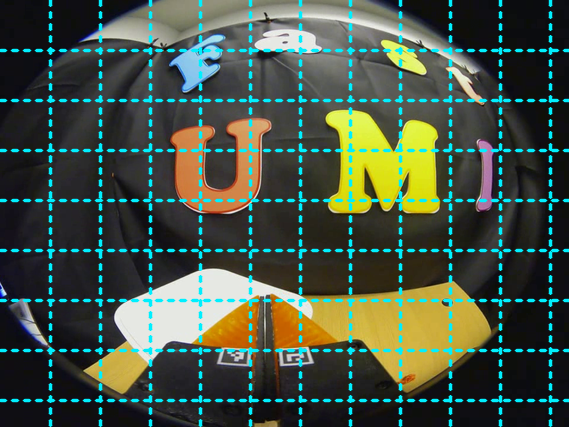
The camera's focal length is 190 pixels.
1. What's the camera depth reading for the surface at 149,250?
Approximately 576 mm.
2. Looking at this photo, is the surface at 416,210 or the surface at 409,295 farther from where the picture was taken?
The more distant is the surface at 409,295.
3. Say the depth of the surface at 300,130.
The depth is 438 mm.
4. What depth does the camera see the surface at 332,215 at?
It's about 454 mm away.
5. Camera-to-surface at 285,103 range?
I'd estimate 437 mm.
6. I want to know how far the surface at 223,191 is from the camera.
Close to 485 mm.
